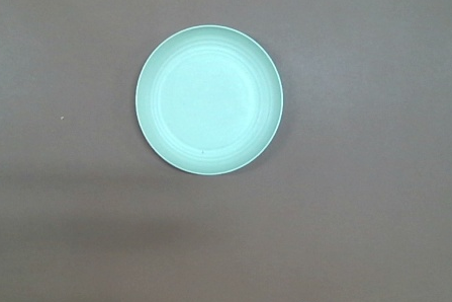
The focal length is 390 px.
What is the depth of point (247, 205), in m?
0.640
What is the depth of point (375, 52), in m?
0.602
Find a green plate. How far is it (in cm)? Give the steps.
Location: (208, 92)
Edge pixels: (209, 25), (209, 174)
Size in pixels = 174 - 25 = 149 px
True size ≈ 22.7 cm
Depth = focal length · true size / size in pixels = 390 · 22.7 / 149 = 59.4 cm
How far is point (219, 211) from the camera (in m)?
0.642
